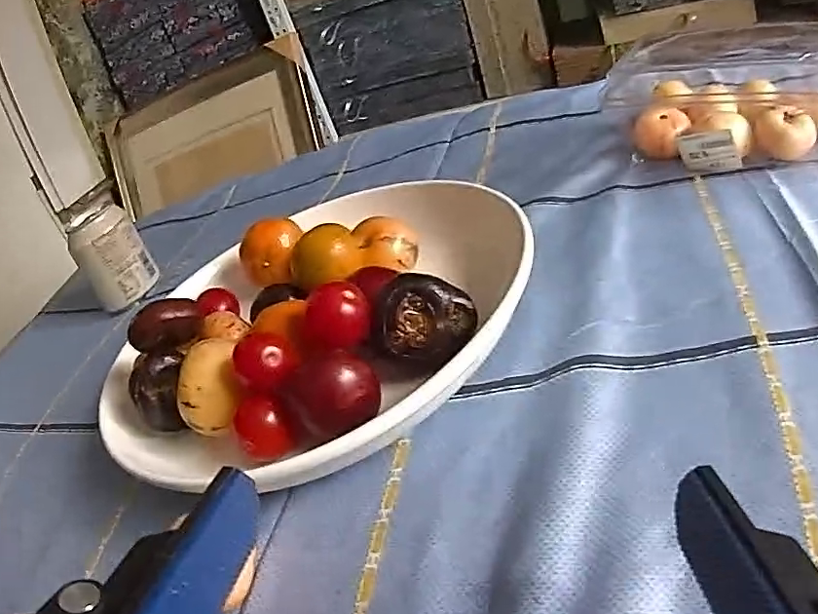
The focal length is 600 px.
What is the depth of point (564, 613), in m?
0.17
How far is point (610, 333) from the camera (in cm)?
26.9
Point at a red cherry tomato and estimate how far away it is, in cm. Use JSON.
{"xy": [266, 359], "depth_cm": 24.4}
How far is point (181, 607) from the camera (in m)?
0.08
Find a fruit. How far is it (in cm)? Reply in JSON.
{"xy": [325, 253], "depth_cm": 29.8}
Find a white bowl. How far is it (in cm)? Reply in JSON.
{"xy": [476, 241], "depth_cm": 34.2}
